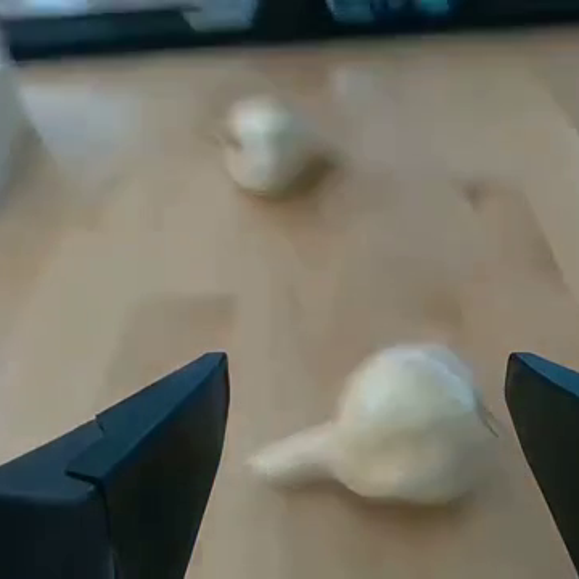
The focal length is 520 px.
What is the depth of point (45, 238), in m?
0.270
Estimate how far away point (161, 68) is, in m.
0.428
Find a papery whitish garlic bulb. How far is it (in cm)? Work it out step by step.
Pixel: (402, 444)
Opposite edges: (341, 396), (432, 502)
Span in pixels = sqrt((432 - 341)**2 + (502 - 396)**2) = 140 px
True span ~ 3.8 cm
Distance from the camera = focal length * true span / span in pixels = 520 * 3.8 / 140 = 14.1 cm
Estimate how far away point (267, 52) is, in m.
0.438
